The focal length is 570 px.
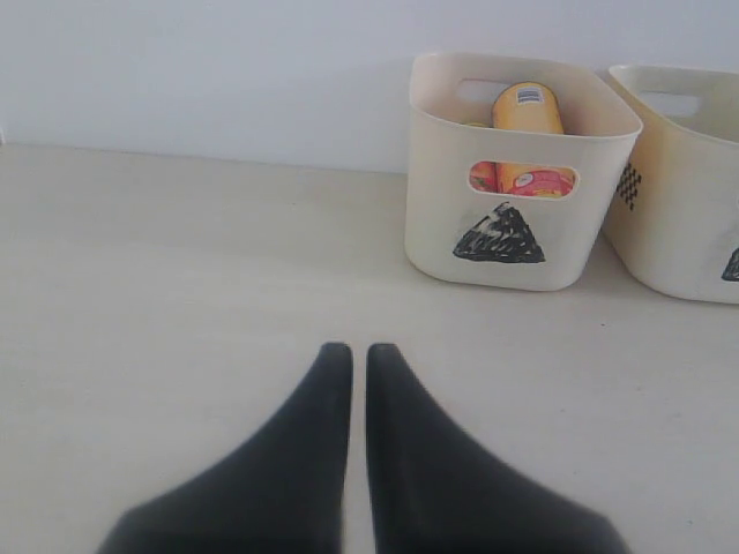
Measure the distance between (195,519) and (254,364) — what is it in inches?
13.83

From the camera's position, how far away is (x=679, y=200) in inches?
17.72

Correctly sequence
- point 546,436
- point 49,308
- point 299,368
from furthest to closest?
point 49,308 > point 299,368 > point 546,436

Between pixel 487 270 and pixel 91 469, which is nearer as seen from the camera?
pixel 91 469

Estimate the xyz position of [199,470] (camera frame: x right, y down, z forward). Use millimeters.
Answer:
(-95, 124, 324)

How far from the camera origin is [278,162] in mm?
692

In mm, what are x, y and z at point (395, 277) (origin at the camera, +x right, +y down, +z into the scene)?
(25, 23, 497)

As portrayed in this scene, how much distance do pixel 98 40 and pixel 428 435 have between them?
673 mm

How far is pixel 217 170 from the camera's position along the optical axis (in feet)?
2.207

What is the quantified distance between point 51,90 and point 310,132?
0.971 feet

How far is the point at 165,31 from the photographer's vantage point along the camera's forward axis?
0.615 m

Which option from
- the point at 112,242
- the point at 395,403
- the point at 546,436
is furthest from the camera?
the point at 112,242

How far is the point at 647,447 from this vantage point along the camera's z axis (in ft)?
1.153

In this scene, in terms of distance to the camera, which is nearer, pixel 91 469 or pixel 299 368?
pixel 91 469

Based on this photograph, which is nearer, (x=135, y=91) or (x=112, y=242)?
(x=112, y=242)

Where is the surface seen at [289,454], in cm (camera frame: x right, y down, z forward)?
(-1.0, 2.6, 7.2)

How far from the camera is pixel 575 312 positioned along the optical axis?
468 mm

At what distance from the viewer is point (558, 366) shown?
1.345 ft

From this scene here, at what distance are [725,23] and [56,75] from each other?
2.362ft

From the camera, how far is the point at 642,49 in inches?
23.83

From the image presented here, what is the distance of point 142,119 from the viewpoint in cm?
66.9

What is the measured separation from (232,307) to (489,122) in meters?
0.369

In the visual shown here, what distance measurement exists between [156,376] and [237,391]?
0.057m
